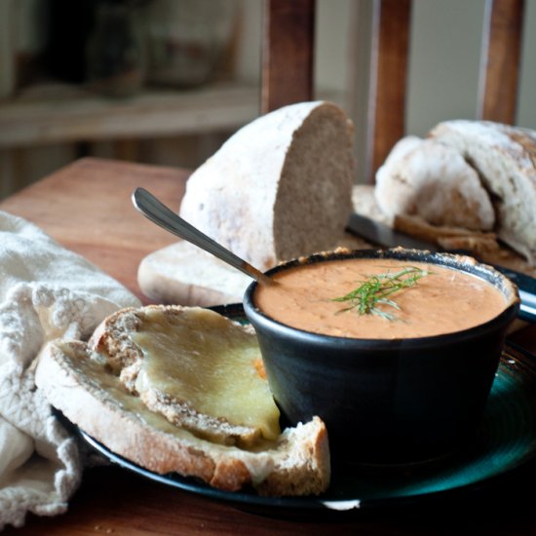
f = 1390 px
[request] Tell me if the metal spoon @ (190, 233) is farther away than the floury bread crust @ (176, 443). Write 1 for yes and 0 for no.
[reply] 1
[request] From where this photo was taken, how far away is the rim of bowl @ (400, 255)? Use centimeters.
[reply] Approx. 67.1 centimeters
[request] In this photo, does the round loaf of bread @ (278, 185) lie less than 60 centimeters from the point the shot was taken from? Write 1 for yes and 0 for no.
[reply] 0
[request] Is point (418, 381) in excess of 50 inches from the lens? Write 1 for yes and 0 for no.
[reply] 0
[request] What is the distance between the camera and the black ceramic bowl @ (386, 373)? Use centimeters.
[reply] Approx. 57.7 centimeters
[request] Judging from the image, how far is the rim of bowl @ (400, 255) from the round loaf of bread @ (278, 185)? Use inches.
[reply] Approx. 8.1 inches
